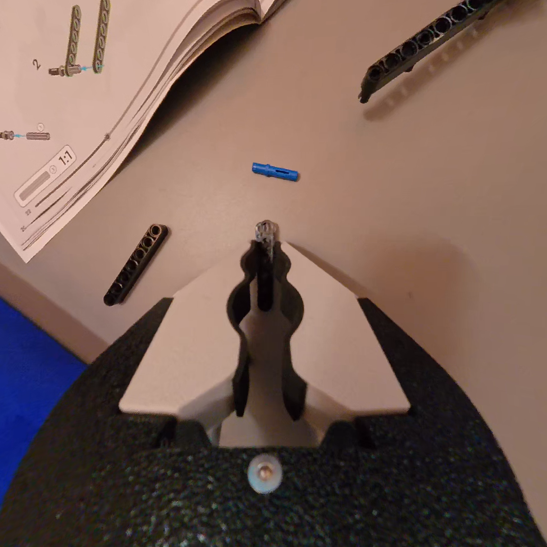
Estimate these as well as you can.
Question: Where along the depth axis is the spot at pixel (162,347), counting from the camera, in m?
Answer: Its depth is about 0.08 m.

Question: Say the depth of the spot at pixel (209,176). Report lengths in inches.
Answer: I'd say 6 in.

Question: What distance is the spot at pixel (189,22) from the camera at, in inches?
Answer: Approximately 5 in.

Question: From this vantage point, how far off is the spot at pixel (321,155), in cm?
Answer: The camera is 15 cm from the spot at pixel (321,155).

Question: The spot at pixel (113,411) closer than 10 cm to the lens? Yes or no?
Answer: Yes

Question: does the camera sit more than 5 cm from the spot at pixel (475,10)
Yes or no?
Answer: Yes

